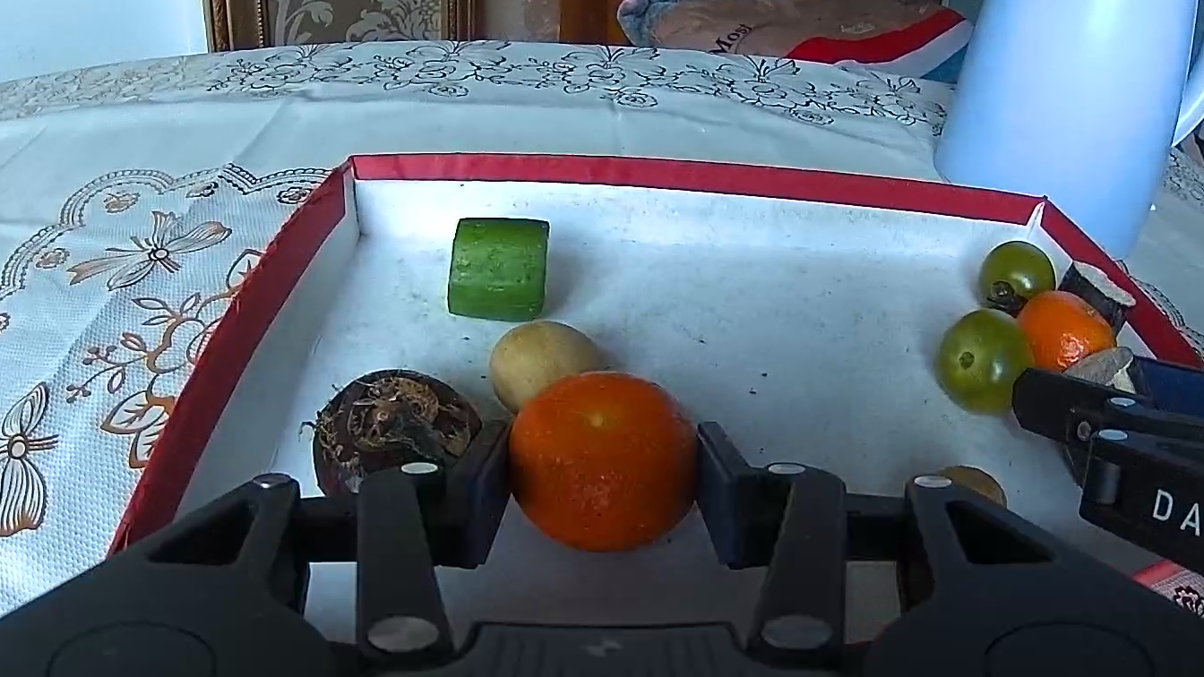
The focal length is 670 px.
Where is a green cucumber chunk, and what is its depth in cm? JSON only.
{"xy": [501, 256], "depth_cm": 20.2}
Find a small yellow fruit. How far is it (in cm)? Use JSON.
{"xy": [536, 353], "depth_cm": 17.3}
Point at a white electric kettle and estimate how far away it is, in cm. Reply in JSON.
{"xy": [1079, 90], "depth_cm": 27.8}
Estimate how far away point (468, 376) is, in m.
0.20
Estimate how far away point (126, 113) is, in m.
0.36
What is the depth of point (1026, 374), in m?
0.17
